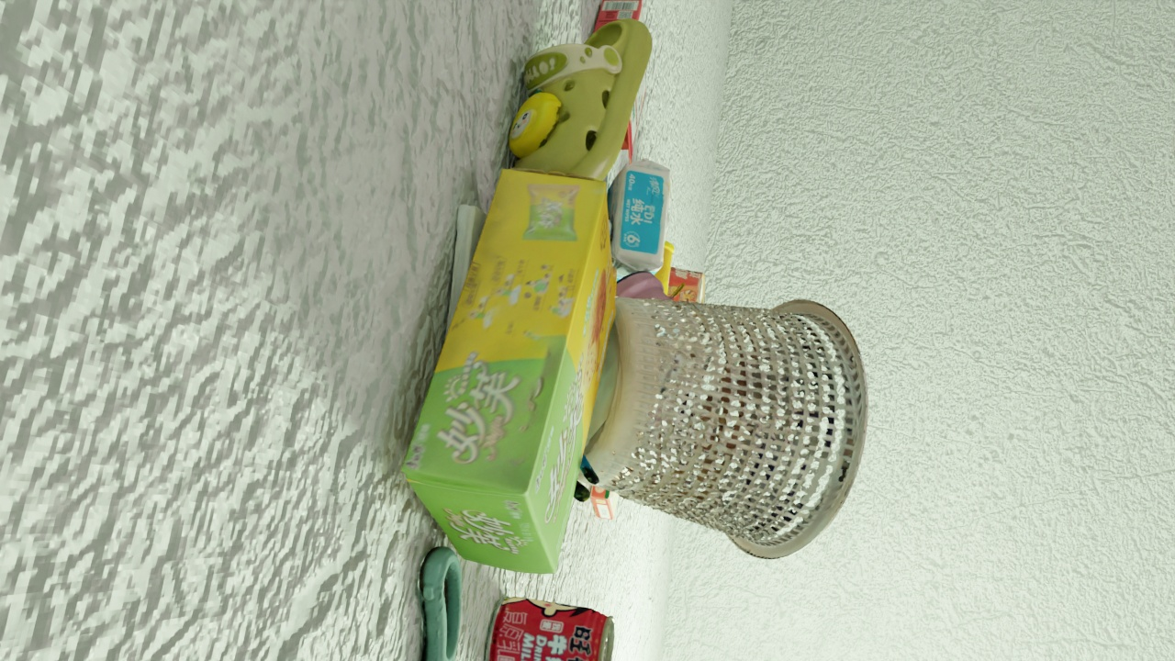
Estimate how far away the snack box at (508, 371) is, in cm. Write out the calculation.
Opposite edges: (559, 175), (470, 560)
Physical size ≈ 24.9 cm
Size in the image = √((559 − 470)² + (560 − 175)²) = 395 px
Focal length ≈ 840 px
Depth = focal length × physical size / size in the image = 840 × 24.9 / 395 = 53.0 cm
